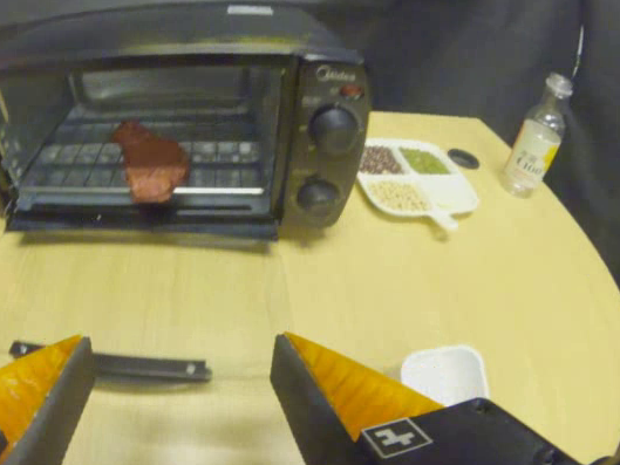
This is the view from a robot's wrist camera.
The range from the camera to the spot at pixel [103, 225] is 312 mm.
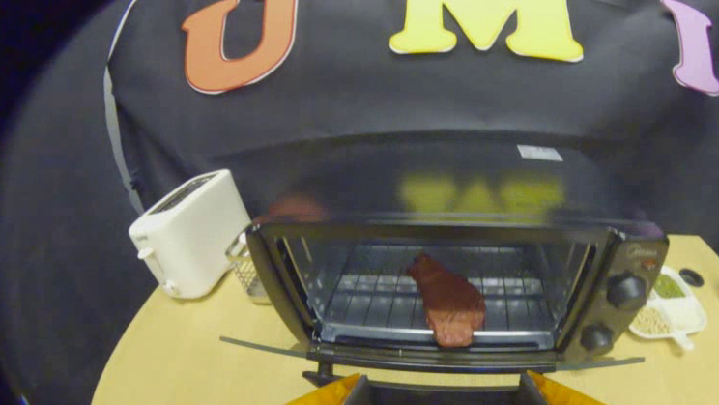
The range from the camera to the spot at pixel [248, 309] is 431 mm.
